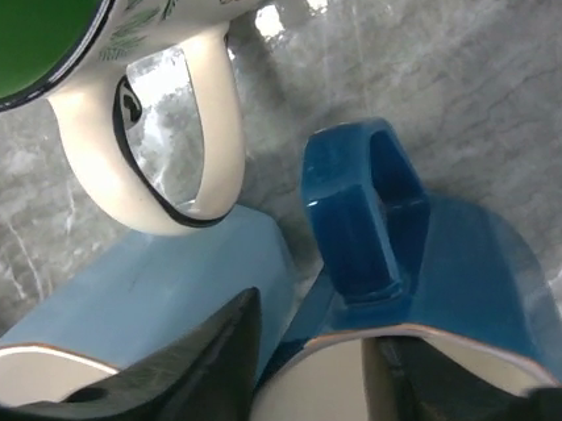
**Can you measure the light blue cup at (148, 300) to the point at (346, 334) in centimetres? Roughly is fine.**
7 cm.

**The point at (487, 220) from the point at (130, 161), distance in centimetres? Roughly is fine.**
12 cm.

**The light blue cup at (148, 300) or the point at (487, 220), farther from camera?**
The point at (487, 220).

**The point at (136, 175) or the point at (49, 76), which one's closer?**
The point at (49, 76).

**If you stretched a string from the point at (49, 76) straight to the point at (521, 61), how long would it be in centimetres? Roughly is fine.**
14 cm.

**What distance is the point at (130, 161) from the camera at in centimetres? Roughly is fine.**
12 cm.

